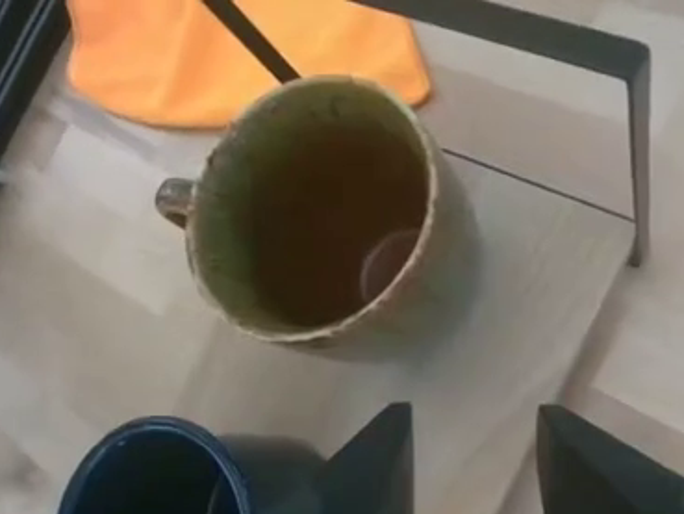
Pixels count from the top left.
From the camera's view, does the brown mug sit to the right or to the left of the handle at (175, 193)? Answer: Right.
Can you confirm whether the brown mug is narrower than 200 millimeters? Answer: Yes.
